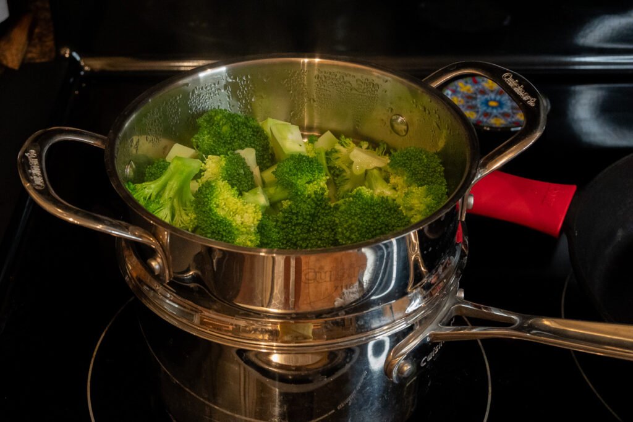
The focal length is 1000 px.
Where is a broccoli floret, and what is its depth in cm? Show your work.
Location: (231, 135)
Edge pixels: (198, 126), (269, 146)
Span in the image = sqrt((269 - 198)**2 + (146 - 126)**2) = 74 px
Actual span ~ 4.4 cm
Distance from the camera = focal length * actual span / span in the image = 1000 * 4.4 / 74 = 59.5 cm
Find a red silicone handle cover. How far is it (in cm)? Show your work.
Location: (523, 201)
Edge pixels: (471, 191), (567, 209)
Span in the image = sqrt((567 - 471)**2 + (209 - 191)**2) = 98 px
Actual span ~ 6.3 cm
Distance from the camera = focal length * actual span / span in the image = 1000 * 6.3 / 98 = 64.3 cm
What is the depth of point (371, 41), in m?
0.746
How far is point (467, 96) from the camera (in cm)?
76.9
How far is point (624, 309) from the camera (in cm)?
62.7
